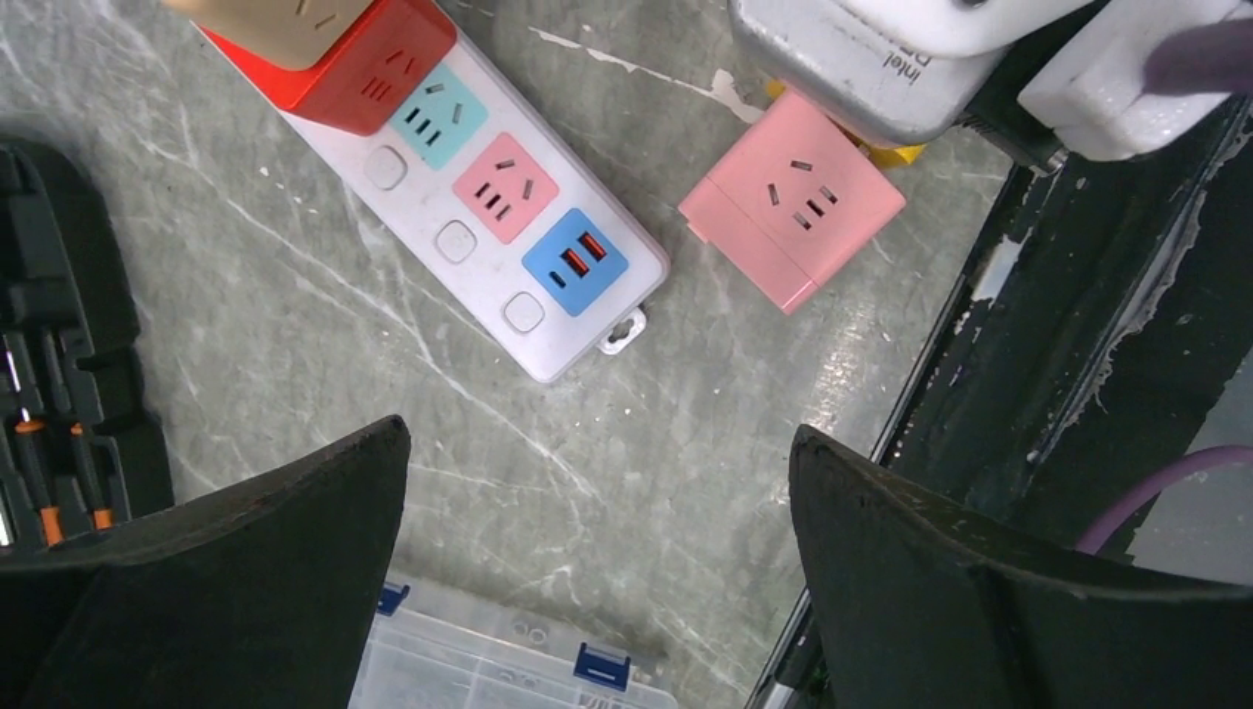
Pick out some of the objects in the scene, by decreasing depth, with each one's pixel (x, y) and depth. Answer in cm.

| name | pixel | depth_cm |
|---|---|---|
| orange black screwdriver | [34, 461] | 32.3 |
| orange black screwdriver | [92, 485] | 32.3 |
| black tool case | [70, 324] | 31.1 |
| clear plastic box | [430, 646] | 30.6 |
| white power strip | [470, 179] | 26.6 |
| pink plug adapter | [794, 200] | 22.9 |
| red plug adapter | [367, 74] | 22.3 |

